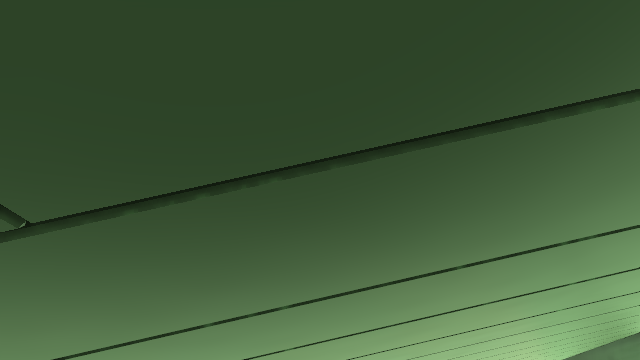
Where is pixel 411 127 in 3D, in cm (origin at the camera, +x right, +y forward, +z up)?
(3.8, 16.1, 2.2)

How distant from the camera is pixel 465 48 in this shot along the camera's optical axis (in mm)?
131

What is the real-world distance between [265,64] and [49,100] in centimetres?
6.5

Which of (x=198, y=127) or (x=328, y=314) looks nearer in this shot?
(x=198, y=127)

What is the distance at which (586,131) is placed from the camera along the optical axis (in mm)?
190

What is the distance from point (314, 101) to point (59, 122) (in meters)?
0.082

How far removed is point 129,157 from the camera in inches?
5.61

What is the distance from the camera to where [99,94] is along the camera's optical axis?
11.7 centimetres

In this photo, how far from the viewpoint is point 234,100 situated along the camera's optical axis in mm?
130

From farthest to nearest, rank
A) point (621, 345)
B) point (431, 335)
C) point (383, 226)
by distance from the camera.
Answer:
point (621, 345) > point (431, 335) > point (383, 226)

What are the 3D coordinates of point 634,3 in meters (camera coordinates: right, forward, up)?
(0.104, 0.129, 0.059)

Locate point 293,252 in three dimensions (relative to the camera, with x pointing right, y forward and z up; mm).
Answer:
(-16, 241, -45)

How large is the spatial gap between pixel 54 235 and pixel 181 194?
0.199ft

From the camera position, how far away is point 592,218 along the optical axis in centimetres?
29.8

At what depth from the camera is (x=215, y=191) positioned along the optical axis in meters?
0.173

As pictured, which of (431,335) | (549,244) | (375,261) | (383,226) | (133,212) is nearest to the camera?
(133,212)

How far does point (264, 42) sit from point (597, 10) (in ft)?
0.361

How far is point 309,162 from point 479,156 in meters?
0.084

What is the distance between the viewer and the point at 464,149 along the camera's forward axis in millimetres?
182

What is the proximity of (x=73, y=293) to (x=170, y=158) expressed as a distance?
140 millimetres

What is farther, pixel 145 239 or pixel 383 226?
pixel 383 226

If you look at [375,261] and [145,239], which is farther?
[375,261]

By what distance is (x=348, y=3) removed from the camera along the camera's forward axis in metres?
0.109
